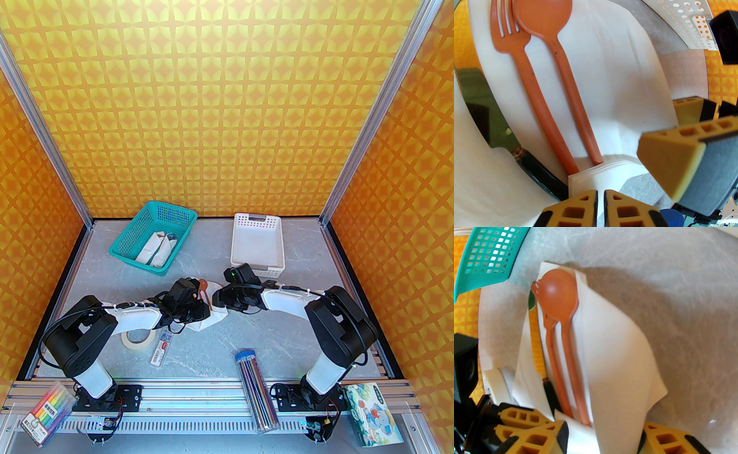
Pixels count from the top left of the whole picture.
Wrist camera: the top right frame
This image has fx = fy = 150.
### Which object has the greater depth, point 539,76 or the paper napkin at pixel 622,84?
That's the paper napkin at pixel 622,84.

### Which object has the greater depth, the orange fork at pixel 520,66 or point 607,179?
That's point 607,179.

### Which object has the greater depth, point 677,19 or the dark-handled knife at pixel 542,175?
That's point 677,19.

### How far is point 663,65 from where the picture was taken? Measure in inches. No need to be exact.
Approximately 7 in.

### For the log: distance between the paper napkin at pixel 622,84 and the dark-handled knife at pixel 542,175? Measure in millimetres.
I'd say 89 mm.

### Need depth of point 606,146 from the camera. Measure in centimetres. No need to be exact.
Its depth is about 11 cm.

